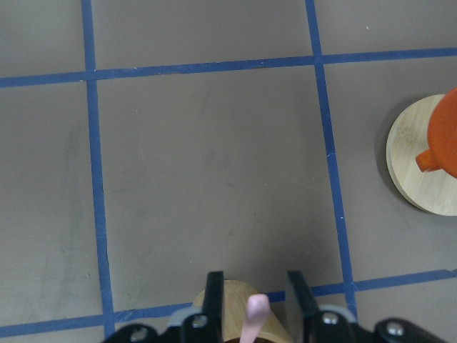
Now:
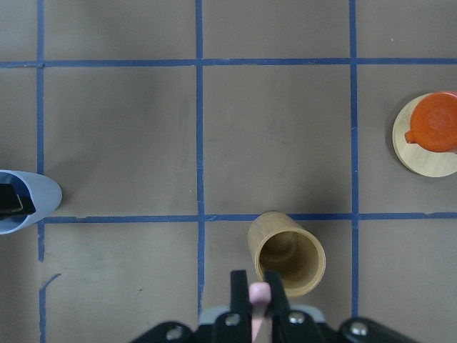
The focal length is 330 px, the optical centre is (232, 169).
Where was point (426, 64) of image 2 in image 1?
[418, 58]
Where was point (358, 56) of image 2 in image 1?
[323, 53]
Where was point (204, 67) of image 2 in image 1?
[99, 82]
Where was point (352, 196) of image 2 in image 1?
[341, 257]
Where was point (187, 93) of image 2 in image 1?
[74, 122]
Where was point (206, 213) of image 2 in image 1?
[115, 309]
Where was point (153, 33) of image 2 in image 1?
[18, 39]
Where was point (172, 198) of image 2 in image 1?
[58, 291]
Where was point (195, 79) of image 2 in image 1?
[86, 101]
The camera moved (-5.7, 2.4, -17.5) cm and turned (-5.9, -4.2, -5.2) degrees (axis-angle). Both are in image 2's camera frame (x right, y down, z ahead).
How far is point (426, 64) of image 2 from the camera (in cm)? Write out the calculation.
Same point in image 1: (418, 58)
Lens distortion: small
Corrected for the turn = (418, 58) rotated by (5.9, 4.2, 5.2) degrees = (472, 33)
Parallax in x = 472 - 426 = 46 px
Pixels from centre = 472 - 232 = 240 px
Depth = (focal length × move right - pixels from centre × move ahead) / parallax = (330 × (-5.7) - 240 × (-17.5)) / 46 = (-1881 - (-4200)) / 46 = 2319 / 46 = 50.4 cm
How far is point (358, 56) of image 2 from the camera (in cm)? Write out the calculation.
Same point in image 1: (323, 53)
Lens distortion: small
Corrected for the turn = (323, 53) rotated by (5.9, 4.2, 5.2) degrees = (367, 20)
Parallax in y = 20 - 56 = -36 px
Pixels from centre = 20 - 169 = -149 px
Depth = (focal length × move down - pixels from centre × move ahead) / parallax = (330 × 2.4 - (-149) × (-17.5)) / (-36) = (792 - 2607.5) / (-36) = -1815.5 / (-36) = 50.4 cm
